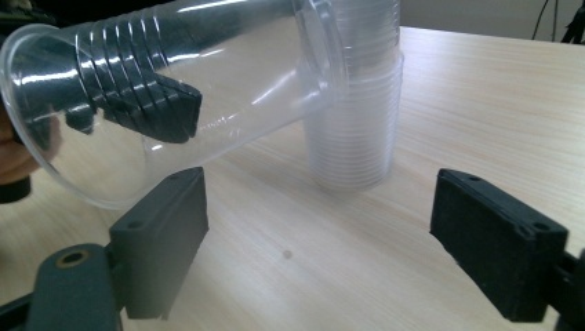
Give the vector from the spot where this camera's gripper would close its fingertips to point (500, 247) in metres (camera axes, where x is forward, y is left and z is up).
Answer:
(-0.041, -0.041, -0.011)

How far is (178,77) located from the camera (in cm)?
13.1

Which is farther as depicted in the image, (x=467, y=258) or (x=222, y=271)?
(x=222, y=271)

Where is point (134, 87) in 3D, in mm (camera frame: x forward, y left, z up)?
(123, 65, 33)

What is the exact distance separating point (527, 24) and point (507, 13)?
0.296 ft

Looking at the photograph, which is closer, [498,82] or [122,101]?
[122,101]

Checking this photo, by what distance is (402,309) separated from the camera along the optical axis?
0.16 meters

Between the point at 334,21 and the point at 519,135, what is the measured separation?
0.684 feet

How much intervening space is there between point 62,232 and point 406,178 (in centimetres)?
27.5

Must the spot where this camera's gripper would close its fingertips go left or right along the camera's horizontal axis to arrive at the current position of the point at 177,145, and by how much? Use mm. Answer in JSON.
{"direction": "left", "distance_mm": 62}

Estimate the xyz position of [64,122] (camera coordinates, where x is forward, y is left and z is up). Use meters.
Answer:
(0.117, 0.090, 0.017)

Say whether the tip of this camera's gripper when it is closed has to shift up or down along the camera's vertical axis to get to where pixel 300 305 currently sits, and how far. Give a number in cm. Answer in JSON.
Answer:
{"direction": "down", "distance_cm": 7.1}

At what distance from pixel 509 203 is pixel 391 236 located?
0.422 feet

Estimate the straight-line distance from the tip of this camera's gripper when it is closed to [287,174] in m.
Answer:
0.14

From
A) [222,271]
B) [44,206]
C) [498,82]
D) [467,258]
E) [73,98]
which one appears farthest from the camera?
[498,82]

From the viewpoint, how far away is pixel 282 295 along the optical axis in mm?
176

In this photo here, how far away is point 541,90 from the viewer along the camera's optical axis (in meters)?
0.31

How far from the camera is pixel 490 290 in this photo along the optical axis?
7.6 cm

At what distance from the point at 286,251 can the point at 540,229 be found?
151 millimetres

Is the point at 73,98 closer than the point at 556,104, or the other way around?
the point at 73,98

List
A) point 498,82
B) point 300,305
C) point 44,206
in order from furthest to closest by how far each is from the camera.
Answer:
point 498,82
point 44,206
point 300,305

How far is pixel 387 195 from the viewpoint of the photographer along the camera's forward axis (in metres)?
0.23

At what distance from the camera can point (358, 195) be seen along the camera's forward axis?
229 mm

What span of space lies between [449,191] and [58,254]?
0.329ft

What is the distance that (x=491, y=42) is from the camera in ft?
1.36

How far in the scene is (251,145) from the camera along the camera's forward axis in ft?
0.96

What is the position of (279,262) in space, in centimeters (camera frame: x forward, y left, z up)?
(19.3, 0.8, -6.2)
